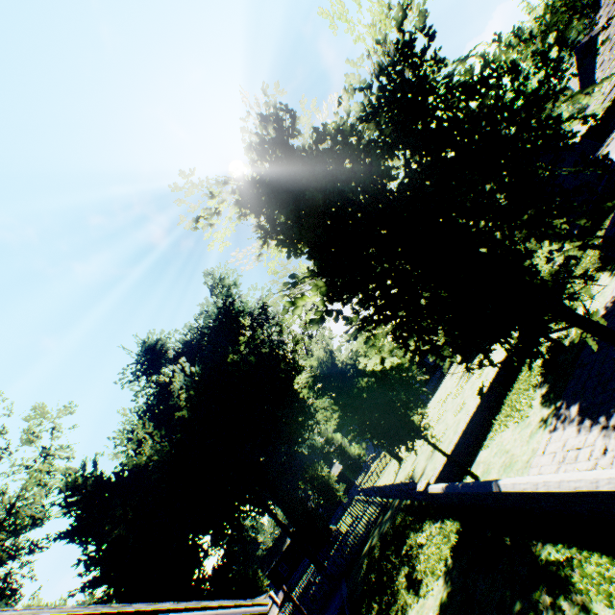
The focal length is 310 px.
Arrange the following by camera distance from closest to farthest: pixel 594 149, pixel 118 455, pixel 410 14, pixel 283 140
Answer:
1. pixel 410 14
2. pixel 283 140
3. pixel 118 455
4. pixel 594 149

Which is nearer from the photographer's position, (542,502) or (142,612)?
(142,612)

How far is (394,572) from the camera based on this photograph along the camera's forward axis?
12.3 m

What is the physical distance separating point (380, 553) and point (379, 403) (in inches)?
403

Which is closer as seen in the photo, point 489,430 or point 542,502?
point 542,502

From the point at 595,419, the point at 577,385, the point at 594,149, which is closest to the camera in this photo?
the point at 595,419

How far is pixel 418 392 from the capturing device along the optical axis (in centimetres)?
1130

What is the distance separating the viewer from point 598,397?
24.5 feet

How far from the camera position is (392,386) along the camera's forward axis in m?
11.8

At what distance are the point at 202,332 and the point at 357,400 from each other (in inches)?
1477

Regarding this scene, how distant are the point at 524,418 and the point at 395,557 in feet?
27.2

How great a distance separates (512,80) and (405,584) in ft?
45.9

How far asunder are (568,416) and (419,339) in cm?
654

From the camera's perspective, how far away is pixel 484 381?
64.4ft

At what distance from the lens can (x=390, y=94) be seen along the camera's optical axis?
348 cm

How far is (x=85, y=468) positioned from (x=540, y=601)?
40.0 meters

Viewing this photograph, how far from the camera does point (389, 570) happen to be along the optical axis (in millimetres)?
13141

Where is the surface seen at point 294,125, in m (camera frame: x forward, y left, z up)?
(5.08, 0.21, 3.01)

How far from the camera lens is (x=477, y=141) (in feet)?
14.8

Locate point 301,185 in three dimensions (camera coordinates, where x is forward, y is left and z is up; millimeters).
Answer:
(4691, 95, 1855)

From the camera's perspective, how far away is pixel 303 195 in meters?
5.33

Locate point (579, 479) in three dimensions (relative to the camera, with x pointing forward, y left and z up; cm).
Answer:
(485, -430, -271)

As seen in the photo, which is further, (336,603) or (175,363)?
(175,363)
